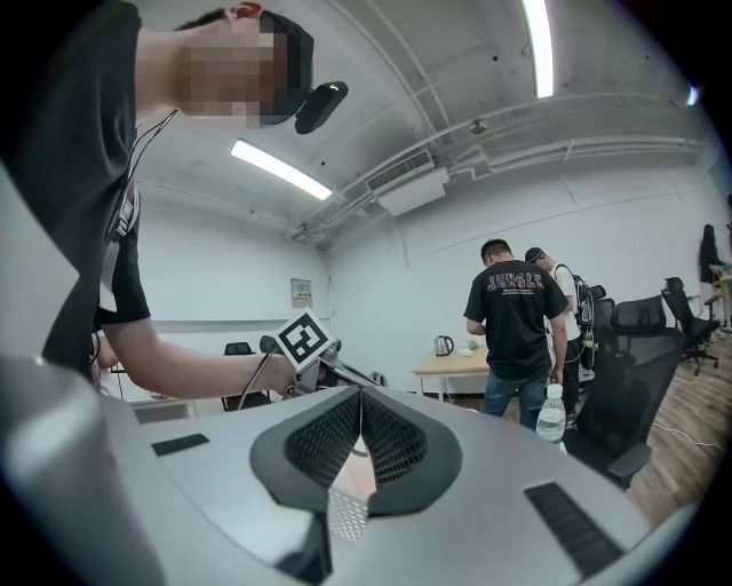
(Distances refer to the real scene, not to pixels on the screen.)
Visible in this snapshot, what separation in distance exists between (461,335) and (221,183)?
3.980 meters

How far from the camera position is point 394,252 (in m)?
2.853

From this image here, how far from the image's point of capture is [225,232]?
2.213 m

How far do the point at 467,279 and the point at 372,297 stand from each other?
1.572 m

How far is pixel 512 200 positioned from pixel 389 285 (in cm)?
227.4

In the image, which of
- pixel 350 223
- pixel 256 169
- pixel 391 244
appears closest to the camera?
pixel 256 169

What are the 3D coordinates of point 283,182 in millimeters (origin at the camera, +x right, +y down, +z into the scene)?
(-1168, -1736, 2126)

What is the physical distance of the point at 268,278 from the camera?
2.722m

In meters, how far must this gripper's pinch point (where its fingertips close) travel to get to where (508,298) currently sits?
0.964

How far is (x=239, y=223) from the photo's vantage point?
2408mm

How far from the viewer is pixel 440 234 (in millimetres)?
2396

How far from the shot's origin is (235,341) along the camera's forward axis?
85.88 inches

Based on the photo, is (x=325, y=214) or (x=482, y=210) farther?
(x=325, y=214)

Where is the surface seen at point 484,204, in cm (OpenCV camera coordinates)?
(173.7, -138.5, 200.1)

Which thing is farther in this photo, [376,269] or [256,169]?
[376,269]

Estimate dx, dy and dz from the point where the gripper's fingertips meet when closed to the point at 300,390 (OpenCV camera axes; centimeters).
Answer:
(-7.7, 6.7, 10.5)

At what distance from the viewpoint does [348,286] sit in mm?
3414

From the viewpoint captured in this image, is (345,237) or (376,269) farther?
(345,237)

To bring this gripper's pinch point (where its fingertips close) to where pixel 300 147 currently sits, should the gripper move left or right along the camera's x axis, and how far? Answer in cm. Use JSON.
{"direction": "left", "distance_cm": 78.3}

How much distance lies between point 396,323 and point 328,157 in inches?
104.59

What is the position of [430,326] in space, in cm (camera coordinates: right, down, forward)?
(99.4, 37.9, 244.0)

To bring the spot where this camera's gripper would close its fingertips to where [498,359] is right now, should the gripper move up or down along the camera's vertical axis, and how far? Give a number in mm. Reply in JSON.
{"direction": "down", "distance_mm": 268}

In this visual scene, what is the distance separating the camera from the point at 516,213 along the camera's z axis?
1743 mm

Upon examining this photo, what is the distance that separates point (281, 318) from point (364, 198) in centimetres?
241.2

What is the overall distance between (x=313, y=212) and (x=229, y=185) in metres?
1.338

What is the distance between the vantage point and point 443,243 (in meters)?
2.377

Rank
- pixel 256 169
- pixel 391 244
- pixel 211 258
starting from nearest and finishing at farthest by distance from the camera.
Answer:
pixel 256 169, pixel 211 258, pixel 391 244
